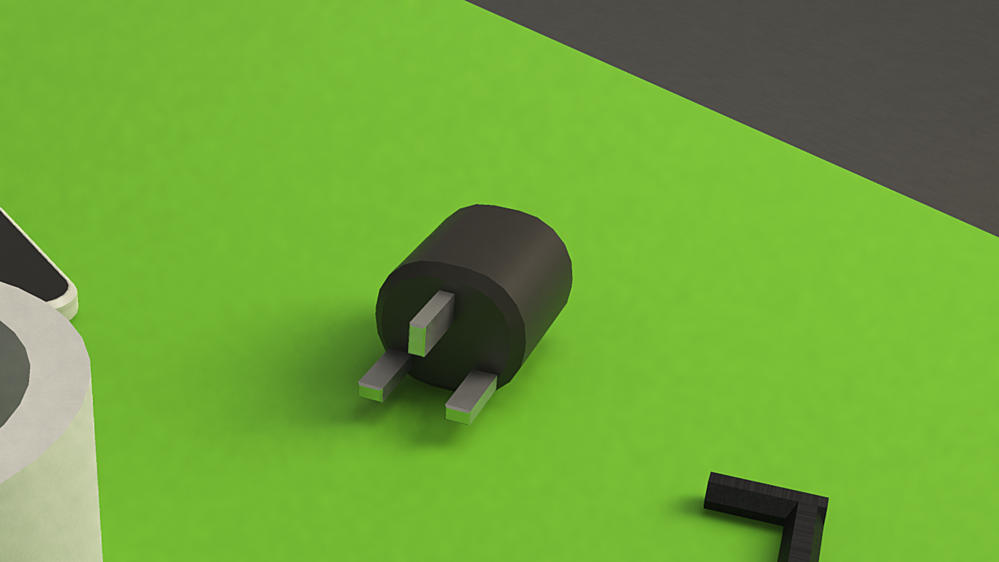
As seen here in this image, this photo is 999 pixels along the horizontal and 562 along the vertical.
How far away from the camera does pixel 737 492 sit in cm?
31.3

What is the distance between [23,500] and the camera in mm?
233

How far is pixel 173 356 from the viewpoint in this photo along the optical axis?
35.8cm

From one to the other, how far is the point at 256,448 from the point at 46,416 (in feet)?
0.280

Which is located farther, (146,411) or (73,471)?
(146,411)

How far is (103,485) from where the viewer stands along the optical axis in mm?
309

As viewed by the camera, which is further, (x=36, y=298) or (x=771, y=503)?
(x=771, y=503)

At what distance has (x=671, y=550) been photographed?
0.994 feet

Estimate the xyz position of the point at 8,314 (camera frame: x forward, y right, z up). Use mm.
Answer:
(275, -94, -6)

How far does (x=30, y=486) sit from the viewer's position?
23.4cm

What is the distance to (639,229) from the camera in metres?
0.449

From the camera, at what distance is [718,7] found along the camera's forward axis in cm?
375.0

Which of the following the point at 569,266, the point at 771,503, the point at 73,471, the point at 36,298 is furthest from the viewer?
the point at 569,266

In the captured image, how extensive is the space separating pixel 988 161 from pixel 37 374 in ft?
9.324

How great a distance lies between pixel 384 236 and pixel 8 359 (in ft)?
0.555

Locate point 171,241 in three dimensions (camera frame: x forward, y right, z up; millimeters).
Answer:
(416, -95, 12)

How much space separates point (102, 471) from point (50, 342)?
2.19 inches

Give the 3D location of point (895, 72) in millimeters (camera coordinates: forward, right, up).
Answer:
(3362, 929, 490)

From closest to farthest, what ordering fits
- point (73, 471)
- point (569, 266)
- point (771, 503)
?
point (73, 471) < point (771, 503) < point (569, 266)

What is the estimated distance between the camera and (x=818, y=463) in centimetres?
33.7

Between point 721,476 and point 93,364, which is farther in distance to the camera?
point 93,364

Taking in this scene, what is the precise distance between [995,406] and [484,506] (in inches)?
5.62

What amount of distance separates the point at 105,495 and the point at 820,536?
0.153m
